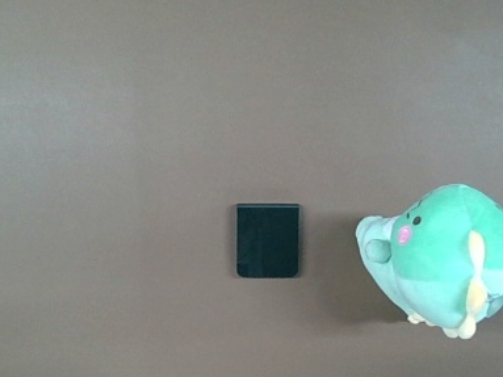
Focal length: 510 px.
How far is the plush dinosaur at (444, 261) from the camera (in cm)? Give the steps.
Physical span ≈ 12.3 cm
Opposite edges: (419, 200), (474, 334)
Span in the image = √((474 − 419)² + (334 − 200)²) = 145 px
Distance = focal length × physical span ÷ span in the image = 510 × 12.3 ÷ 145 = 43.3 cm
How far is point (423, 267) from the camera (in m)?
0.427
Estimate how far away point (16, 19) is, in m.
0.561
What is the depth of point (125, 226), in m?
0.594
